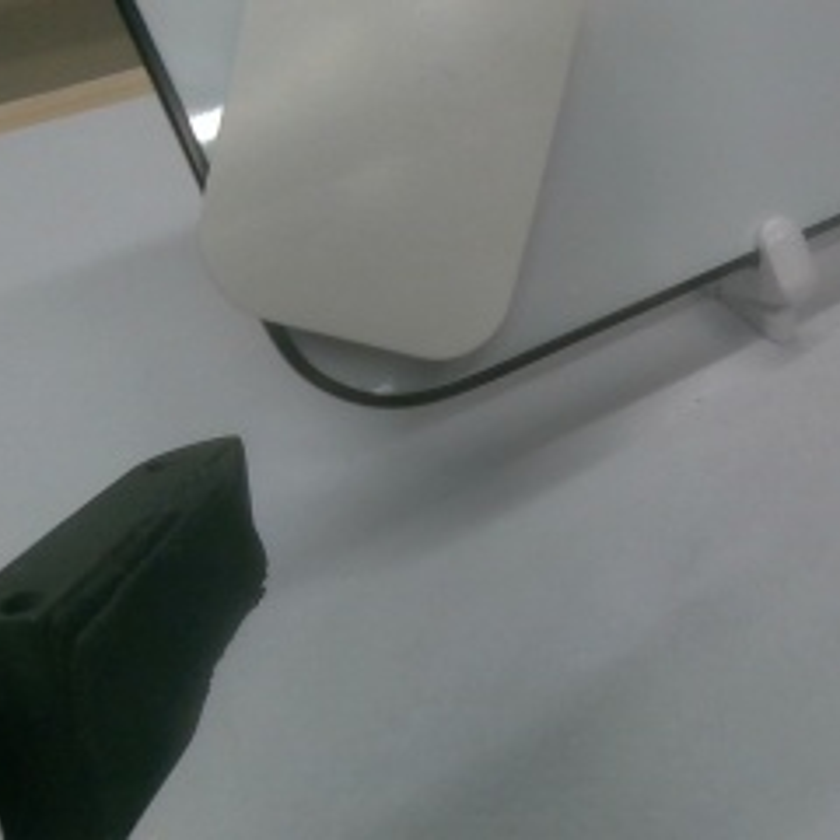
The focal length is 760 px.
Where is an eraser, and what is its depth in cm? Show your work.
Location: (386, 166)
Edges: (227, 118), (541, 189)
Span in the image = √((541 − 227)² + (189 − 118)²) = 322 px
Physical span ≈ 6.3 cm
Distance from the camera = focal length × physical span ÷ span in the image = 760 × 6.3 ÷ 322 = 14.9 cm
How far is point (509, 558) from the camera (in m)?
0.180
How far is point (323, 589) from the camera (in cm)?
17.7
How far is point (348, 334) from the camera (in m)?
0.151
